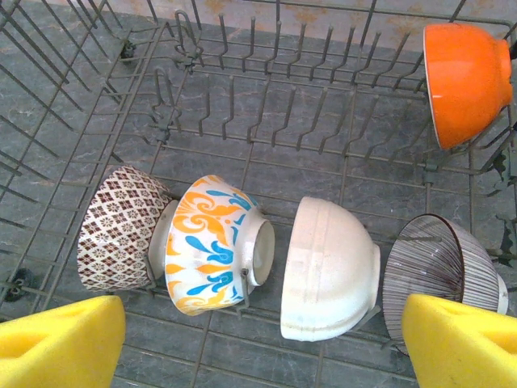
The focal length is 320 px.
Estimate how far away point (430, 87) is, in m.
0.258
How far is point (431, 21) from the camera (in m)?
0.420
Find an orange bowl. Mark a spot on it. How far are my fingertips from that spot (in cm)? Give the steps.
Where the fingertips would meet: at (263, 310), depth ≈ 9.3 cm
Orange bowl: at (467, 62), depth ≈ 25.4 cm
Ahead = object depth − fingertip depth = 25.4 − 9.3 = 16.1 cm
Right of the fingertips ≈ 16.7 cm
Down from the fingertips ≈ -14.0 cm
Total distance = √(ahead² + right² + down²) = √(16.1² + 16.7² + (-14.0)²) = 27.1 cm
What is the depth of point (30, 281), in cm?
35.5
